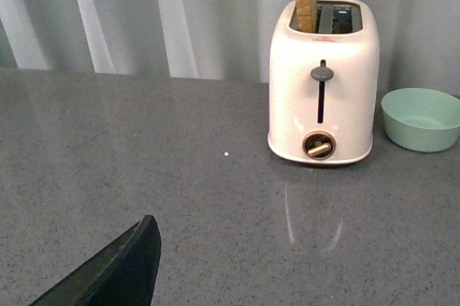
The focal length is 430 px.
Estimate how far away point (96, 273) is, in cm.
7.8
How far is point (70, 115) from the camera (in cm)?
67.6
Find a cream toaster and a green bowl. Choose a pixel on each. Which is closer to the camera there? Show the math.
Cream toaster: at (324, 72), depth ≈ 44.8 cm
Green bowl: at (426, 113), depth ≈ 64.5 cm
Compare the depths: 44.8 < 64.5
Closer to the camera: cream toaster
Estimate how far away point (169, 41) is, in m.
0.757
